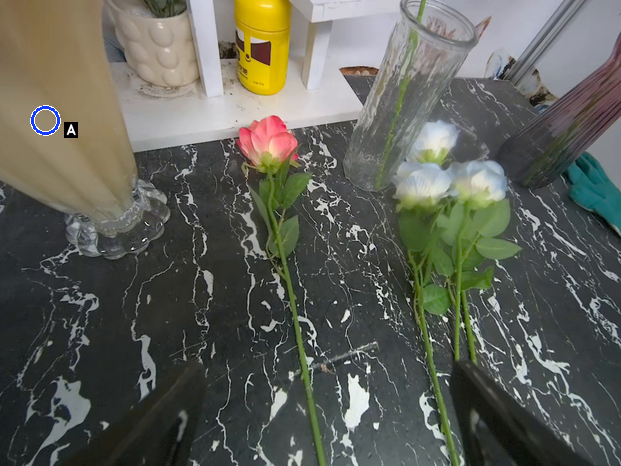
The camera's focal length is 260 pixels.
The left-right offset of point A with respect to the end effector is 15.4 cm to the left.
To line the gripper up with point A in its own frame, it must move 7.3 cm up.
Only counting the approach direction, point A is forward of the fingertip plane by 8.8 cm.
